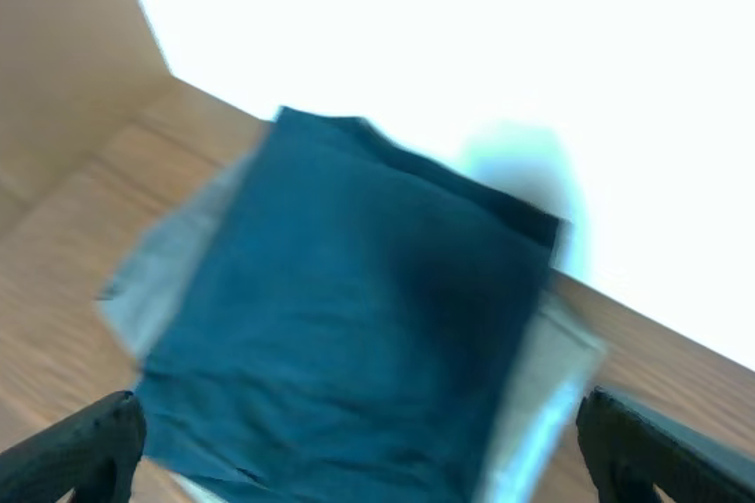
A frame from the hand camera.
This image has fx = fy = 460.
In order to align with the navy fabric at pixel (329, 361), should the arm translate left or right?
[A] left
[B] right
A

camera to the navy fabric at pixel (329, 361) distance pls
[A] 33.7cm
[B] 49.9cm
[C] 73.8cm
A

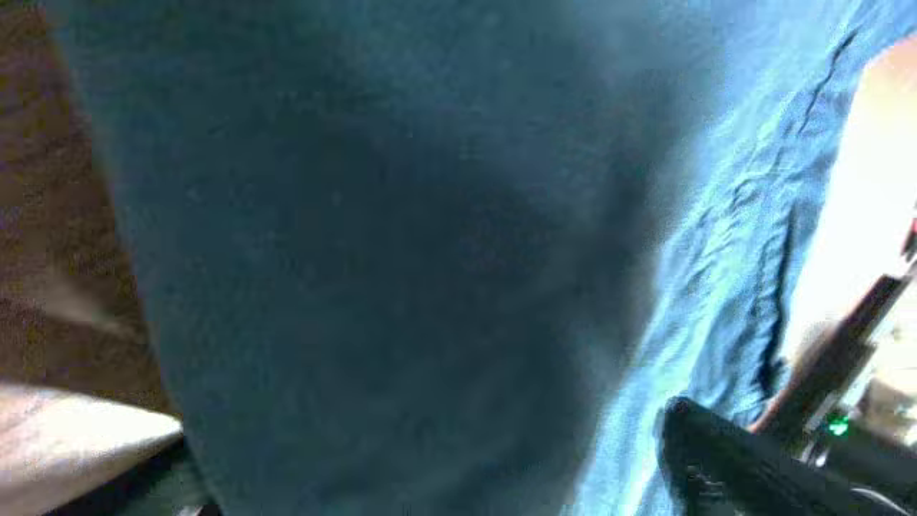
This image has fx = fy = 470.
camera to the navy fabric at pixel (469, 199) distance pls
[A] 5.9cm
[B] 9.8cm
B

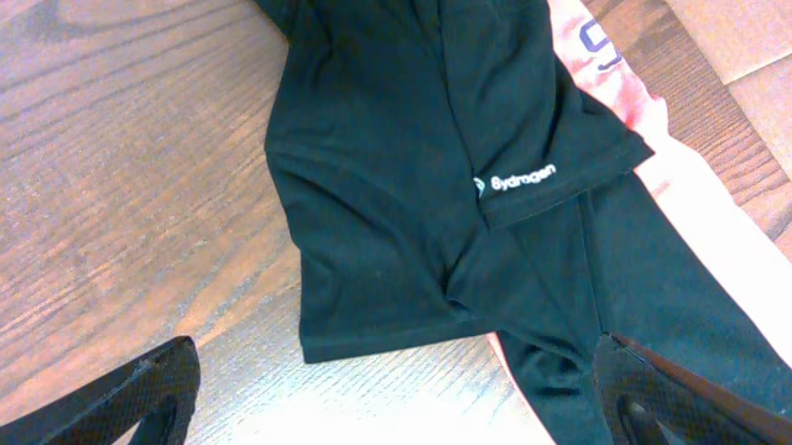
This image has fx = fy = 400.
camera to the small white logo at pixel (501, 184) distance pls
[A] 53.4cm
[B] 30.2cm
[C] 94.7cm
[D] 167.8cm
B

